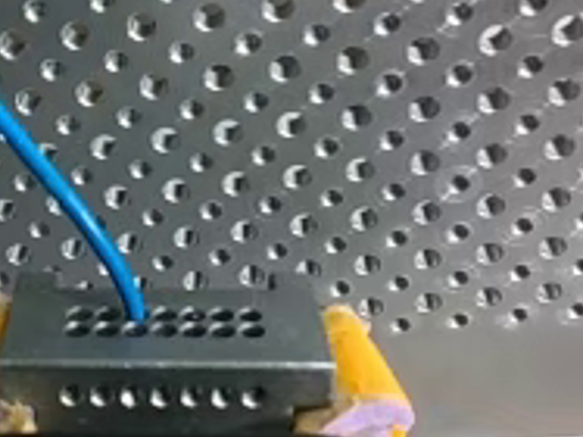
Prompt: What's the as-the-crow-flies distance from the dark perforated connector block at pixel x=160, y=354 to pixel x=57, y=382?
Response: About 1.3 cm apart.

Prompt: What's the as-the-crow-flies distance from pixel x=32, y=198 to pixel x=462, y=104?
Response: About 14.1 cm apart.

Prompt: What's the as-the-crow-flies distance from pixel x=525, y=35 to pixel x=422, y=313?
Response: About 11.0 cm apart.

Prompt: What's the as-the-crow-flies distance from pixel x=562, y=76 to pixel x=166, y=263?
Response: About 14.1 cm apart.

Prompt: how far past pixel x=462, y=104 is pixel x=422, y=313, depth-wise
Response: That's about 5.2 cm.

